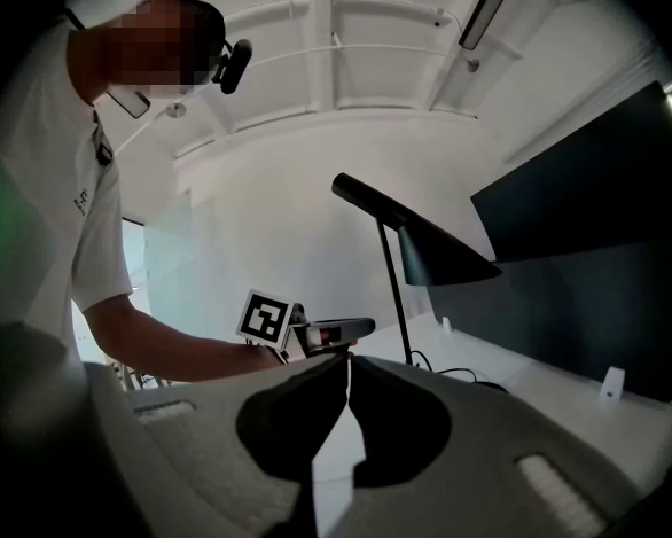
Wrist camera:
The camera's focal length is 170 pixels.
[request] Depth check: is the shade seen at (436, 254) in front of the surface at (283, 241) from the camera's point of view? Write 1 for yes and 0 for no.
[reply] 1
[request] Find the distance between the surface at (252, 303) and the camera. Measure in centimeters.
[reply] 21.7
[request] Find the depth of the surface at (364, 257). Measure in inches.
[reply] 64.8
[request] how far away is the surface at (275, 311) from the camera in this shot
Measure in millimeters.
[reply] 217
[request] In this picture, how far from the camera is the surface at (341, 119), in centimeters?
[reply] 191.7
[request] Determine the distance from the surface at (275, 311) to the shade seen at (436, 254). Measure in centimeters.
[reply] 23.3
